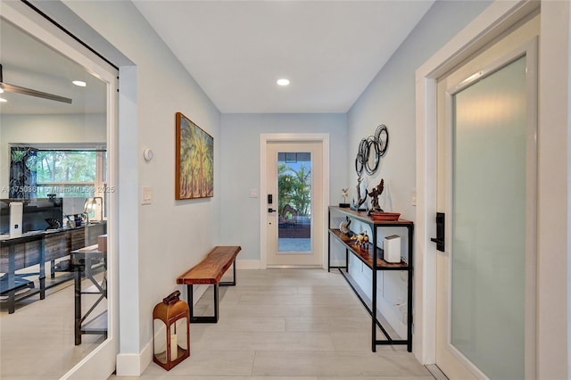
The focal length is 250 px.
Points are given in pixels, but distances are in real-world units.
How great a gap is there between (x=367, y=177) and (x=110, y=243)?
262 centimetres

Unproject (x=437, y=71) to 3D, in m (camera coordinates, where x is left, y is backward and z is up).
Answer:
(-1.00, -1.66, 0.78)

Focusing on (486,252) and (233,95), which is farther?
(233,95)

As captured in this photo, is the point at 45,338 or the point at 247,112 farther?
the point at 247,112

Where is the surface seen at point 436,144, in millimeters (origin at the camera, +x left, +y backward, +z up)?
(-1049, -1752, 312)

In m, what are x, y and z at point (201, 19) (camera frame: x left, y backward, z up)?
(0.60, -1.78, 1.21)

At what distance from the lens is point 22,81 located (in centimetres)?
115

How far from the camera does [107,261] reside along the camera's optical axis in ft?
5.55

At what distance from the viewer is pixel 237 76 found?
2701mm

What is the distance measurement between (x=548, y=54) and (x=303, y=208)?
11.2 ft

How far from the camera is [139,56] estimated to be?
5.64 feet

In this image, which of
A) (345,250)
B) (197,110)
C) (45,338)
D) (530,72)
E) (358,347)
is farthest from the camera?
(345,250)

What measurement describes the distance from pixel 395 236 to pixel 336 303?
118 cm

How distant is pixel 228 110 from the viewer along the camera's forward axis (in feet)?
12.8

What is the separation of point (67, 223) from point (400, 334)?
2589 millimetres

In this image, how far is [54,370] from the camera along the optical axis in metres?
1.38

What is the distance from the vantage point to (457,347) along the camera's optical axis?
5.22 feet

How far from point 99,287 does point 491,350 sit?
2352mm

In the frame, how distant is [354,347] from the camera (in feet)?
6.65

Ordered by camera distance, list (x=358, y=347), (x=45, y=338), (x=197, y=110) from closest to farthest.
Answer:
(x=45, y=338) < (x=358, y=347) < (x=197, y=110)

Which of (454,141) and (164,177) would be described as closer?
(454,141)

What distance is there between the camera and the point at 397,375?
1700 mm

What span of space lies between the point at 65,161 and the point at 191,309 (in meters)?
1.71
